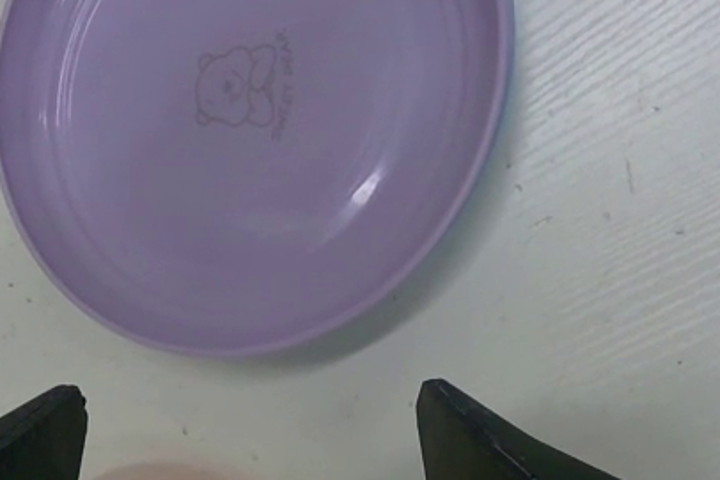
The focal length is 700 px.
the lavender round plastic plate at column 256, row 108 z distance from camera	10.4 inches.
